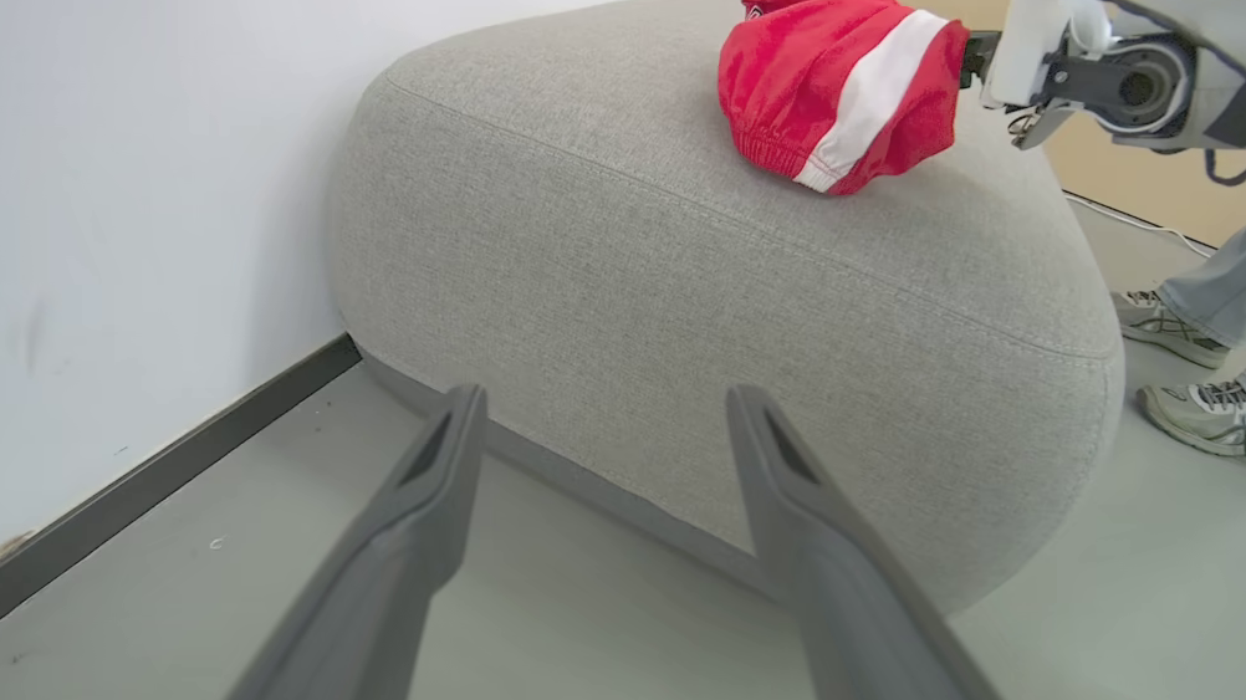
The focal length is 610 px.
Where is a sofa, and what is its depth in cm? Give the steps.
Location: (694, 259)
Edge pixels: (367, 91), (1100, 464)
Span in the image = √((1100 − 367)² + (464 − 91)²) = 822 px
Physical span ≈ 51.6 cm
Depth = focal length × physical span ÷ span in the image = 610 × 51.6 ÷ 822 = 38.3 cm
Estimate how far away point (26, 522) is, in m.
0.385
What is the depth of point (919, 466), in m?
0.338
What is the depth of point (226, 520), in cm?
46.4
